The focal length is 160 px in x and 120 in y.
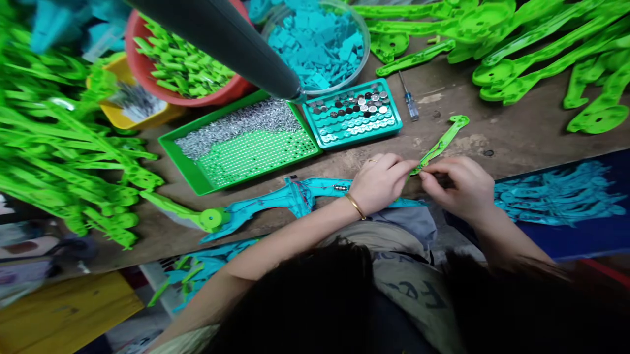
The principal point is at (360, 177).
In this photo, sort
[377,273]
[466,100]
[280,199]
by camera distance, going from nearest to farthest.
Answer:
[377,273] → [466,100] → [280,199]

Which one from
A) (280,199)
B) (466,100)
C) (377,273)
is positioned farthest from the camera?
(280,199)

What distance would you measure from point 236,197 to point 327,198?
190 millimetres

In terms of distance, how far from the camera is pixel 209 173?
30.1cm

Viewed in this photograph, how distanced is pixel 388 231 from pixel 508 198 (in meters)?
0.556

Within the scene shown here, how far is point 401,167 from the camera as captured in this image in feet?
0.661

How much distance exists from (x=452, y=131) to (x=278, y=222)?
0.380 m

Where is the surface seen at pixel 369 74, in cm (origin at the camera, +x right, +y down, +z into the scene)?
(1.4, -21.8, 25.0)

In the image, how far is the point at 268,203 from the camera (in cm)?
29.4

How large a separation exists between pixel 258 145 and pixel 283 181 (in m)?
0.096

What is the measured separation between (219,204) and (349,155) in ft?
1.007

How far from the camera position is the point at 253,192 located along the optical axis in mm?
308

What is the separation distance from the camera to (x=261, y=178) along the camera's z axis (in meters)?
0.299

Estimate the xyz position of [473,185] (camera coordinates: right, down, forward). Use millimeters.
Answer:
(125, 11, 174)

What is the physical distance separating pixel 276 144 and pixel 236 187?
0.150 meters

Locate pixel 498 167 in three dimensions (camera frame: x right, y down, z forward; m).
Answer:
(0.222, -0.022, 0.252)

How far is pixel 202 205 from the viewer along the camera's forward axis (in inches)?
12.95

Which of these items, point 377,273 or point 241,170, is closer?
point 377,273

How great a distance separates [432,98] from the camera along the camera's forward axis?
0.807ft

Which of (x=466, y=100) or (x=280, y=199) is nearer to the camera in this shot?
(x=466, y=100)

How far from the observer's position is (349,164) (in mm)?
275

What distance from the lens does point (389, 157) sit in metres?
0.214
